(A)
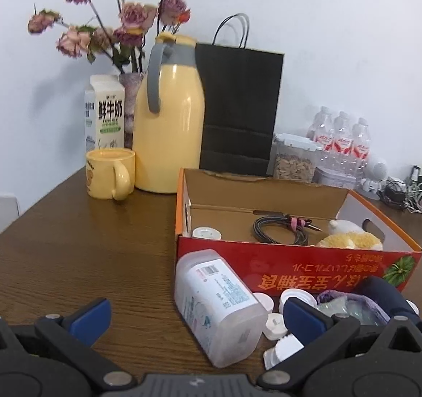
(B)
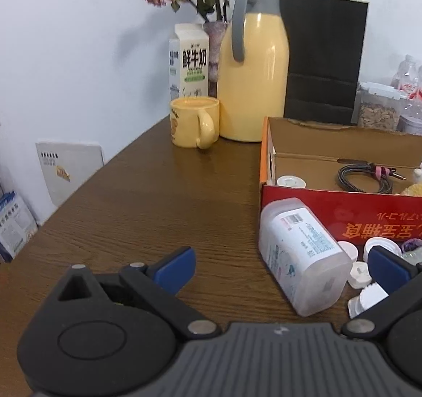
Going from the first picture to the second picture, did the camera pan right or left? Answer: left
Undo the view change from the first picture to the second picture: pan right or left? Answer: right
